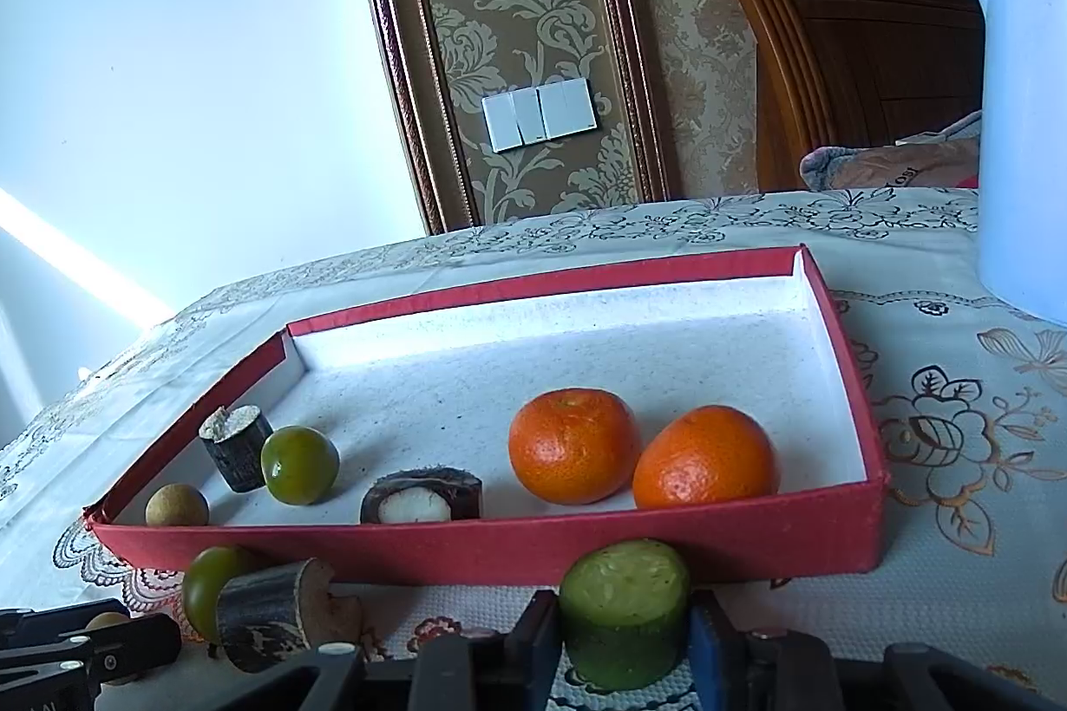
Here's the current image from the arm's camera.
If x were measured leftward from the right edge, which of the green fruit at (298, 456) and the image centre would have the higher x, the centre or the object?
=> The object.
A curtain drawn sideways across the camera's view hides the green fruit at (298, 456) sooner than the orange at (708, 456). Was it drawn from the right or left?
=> Left.
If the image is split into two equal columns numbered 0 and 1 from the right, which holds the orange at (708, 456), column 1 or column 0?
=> Column 0.
